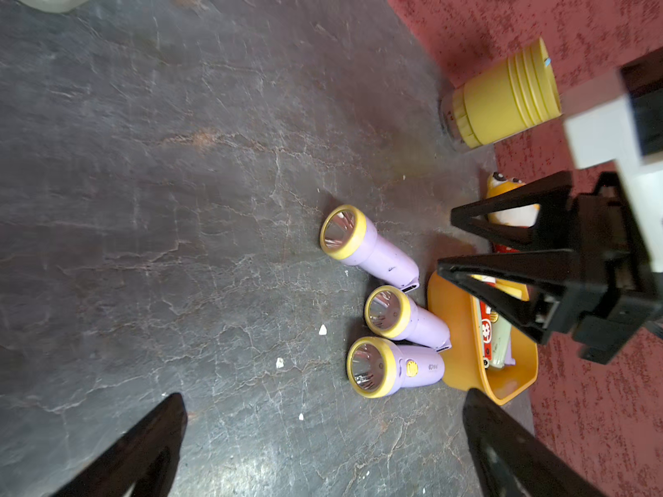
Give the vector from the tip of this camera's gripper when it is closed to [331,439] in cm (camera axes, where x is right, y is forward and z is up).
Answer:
(0.2, 13.4, -9.6)

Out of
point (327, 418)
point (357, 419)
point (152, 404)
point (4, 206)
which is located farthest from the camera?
point (357, 419)

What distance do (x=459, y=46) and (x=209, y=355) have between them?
662 millimetres

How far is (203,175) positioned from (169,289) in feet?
0.245

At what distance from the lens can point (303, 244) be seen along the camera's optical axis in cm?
24.2

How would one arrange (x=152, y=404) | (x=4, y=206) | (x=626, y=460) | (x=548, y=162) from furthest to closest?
(x=548, y=162) → (x=626, y=460) → (x=152, y=404) → (x=4, y=206)

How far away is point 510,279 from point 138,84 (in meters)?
0.256

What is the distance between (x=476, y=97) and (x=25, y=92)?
54.1 centimetres

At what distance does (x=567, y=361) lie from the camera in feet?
2.060

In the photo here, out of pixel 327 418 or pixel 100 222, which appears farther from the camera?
pixel 327 418

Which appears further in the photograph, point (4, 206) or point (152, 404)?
point (152, 404)

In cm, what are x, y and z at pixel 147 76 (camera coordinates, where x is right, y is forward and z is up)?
(-11.8, 17.5, 10.3)

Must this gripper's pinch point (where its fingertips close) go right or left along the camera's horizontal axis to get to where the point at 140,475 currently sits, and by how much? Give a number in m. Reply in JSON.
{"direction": "left", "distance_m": 0.047}

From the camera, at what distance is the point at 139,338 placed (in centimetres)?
15.0

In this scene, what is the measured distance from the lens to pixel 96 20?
0.525 ft

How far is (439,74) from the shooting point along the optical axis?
553 mm

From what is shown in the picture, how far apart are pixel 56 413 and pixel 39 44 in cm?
17.3

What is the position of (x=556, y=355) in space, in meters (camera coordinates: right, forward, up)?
(0.504, 0.642, -0.225)

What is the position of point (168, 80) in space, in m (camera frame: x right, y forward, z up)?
(-0.110, 0.184, 0.106)

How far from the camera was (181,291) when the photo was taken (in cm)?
16.9

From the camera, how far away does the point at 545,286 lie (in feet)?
0.534

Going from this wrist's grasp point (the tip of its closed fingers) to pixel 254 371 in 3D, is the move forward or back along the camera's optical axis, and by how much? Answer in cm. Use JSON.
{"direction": "forward", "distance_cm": 9.8}

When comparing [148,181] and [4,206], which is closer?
[4,206]

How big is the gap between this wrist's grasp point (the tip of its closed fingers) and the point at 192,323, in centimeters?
11.3

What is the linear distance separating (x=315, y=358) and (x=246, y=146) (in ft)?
0.557

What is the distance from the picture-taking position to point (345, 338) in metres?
0.259

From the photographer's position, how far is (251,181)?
21.7 cm
